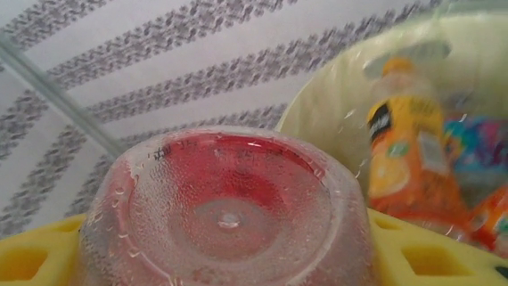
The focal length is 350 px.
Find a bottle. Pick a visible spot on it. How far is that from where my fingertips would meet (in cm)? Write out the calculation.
Where the fingertips would meet: at (225, 228), depth ≈ 9.3 cm
Bottle: at (413, 188), depth ≈ 23.5 cm
Forward = object depth − fingertip depth = 23.5 − 9.3 = 14.2 cm
Right of the fingertips ≈ 12.8 cm
Down from the fingertips ≈ 2.7 cm
Total distance = √(forward² + right² + down²) = √(14.2² + 12.8² + 2.7²) = 19.3 cm
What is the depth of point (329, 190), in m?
0.087
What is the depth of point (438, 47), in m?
0.367
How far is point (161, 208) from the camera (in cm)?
8.2
